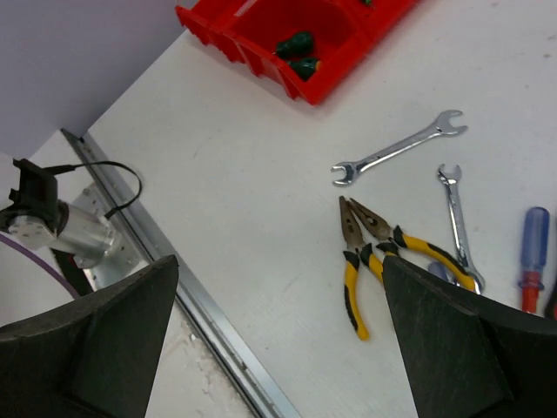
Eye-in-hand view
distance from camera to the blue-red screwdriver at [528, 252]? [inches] About 12.6 in.
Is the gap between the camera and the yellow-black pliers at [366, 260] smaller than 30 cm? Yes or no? no
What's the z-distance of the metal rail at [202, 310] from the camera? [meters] Approximately 0.435 m.
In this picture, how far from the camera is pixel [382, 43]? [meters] That's 0.490 m.
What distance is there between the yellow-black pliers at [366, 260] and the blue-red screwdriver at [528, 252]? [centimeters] About 15.1 cm, straight-line.
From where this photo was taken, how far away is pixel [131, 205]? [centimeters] Its depth is about 54.5 cm.
